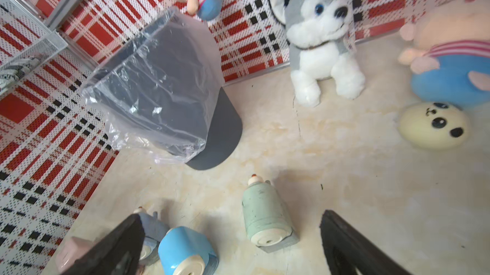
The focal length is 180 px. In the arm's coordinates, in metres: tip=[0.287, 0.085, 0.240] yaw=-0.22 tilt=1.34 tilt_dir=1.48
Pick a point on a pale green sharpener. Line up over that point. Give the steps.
Pale green sharpener: at (270, 232)
Spot straight below the gripper: below the picture
Error right in the picture ≈ -0.030 m
Error up in the picture ≈ 0.051 m
Picture right, in the arm's axes = (cos(yaw), sin(yaw)) = (cos(-0.22), sin(-0.22)) = (0.976, -0.218)
Picture up, in the arm's axes = (-sin(yaw), cos(yaw)) = (0.218, 0.976)
Move = error right * picture right + error up * picture up = -0.030 * (0.976, -0.218) + 0.051 * (0.218, 0.976) = (-0.018, 0.056) m
Target = tip + move = (0.287, 0.085) + (-0.018, 0.056) = (0.269, 0.141) m
Length of the move = sqrt((-0.018)^2 + 0.056^2) = 0.059 m
Lined up before moving (within 0.02 m)? 0.059 >= 0.02, so no
